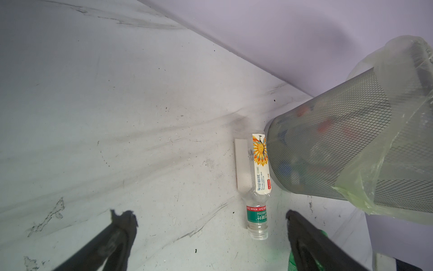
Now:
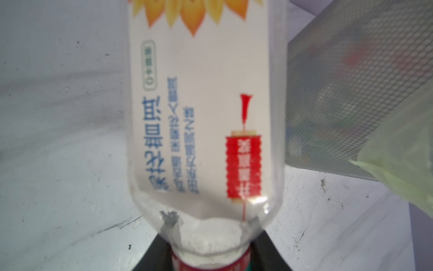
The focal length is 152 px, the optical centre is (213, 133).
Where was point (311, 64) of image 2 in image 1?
[305, 132]
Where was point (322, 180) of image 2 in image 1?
[310, 203]
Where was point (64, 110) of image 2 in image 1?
[155, 151]
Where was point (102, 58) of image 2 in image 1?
[177, 116]
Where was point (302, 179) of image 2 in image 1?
[297, 202]
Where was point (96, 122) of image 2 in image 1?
[173, 159]
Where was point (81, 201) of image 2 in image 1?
[164, 215]
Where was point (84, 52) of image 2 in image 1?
[167, 112]
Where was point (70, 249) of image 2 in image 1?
[157, 252]
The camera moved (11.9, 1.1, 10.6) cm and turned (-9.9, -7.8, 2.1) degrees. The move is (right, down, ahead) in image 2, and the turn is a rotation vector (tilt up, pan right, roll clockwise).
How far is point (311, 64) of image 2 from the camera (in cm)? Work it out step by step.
Same point in image 1: (305, 132)
Lens distortion: small, but non-square pixels can throw off triangulation
Estimated depth ≈ 16.7 cm
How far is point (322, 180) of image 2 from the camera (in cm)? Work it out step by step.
Same point in image 1: (310, 203)
Lens distortion: small, but non-square pixels can throw off triangulation
Estimated depth ≈ 32.6 cm
